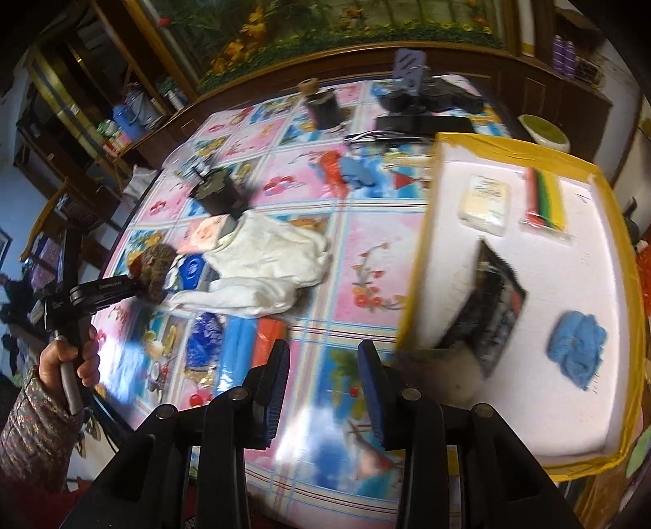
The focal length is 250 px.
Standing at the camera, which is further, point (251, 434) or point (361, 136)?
point (361, 136)

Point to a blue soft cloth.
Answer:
[576,346]

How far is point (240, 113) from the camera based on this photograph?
56.7 cm

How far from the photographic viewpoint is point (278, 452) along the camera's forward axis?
0.585 ft

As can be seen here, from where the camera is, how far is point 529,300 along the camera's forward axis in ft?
0.532

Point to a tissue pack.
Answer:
[484, 203]

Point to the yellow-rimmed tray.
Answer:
(419, 244)

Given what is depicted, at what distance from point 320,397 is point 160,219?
445 millimetres

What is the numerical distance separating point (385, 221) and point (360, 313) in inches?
4.13

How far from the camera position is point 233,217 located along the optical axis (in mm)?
314

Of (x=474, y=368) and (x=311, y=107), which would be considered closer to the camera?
(x=474, y=368)

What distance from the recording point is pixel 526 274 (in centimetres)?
17.2

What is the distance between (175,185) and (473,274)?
1.858 ft

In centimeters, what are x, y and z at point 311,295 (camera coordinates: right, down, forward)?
(-0.9, 1.4, 23.9)

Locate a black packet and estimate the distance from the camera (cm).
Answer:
[488, 309], 13.2 cm

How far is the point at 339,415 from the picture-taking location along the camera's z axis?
18.2 centimetres

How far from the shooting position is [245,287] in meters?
0.191

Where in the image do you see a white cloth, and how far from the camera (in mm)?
(264, 268), 231 mm

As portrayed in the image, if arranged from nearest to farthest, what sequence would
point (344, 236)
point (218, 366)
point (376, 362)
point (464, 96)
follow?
point (376, 362), point (218, 366), point (344, 236), point (464, 96)

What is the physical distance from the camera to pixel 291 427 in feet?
0.612

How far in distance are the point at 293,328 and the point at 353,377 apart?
72 mm

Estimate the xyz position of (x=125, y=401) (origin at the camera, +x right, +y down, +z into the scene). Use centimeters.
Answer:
(-28.3, 17.3, 24.8)
